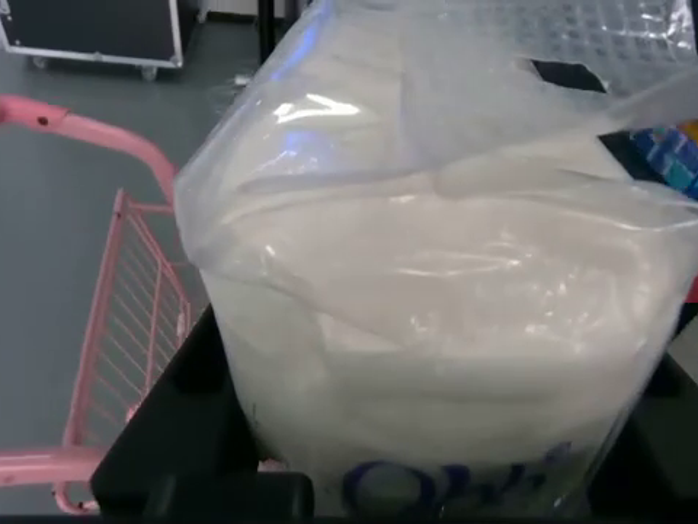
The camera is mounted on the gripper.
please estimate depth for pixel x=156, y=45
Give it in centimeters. Estimated at 219.7 cm.
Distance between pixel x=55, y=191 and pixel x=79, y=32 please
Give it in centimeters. About 81.9 cm apart.
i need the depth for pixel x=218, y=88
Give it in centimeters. Estimated at 245.8 cm.
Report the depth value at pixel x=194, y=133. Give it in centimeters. Somewhere near 216.4 cm.
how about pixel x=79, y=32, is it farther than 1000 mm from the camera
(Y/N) Y
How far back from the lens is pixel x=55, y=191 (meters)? 1.730 m, roughly.
